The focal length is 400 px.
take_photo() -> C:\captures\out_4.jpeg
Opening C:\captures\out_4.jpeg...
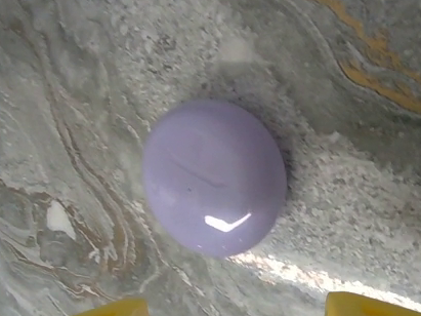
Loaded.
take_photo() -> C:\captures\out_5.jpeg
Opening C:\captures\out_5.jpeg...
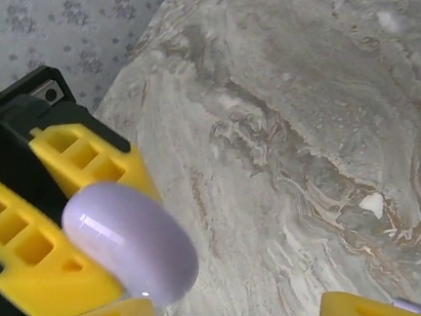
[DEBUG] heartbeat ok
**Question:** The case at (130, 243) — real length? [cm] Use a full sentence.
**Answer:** The longest visible dimension of the case at (130, 243) is 4.6 cm.

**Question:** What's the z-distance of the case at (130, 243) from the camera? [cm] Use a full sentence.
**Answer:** The estimated depth of the case at (130, 243) from the camera is 11.6 cm.

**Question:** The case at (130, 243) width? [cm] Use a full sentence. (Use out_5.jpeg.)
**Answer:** The span of the case at (130, 243) from edge to edge is 2.6 cm.

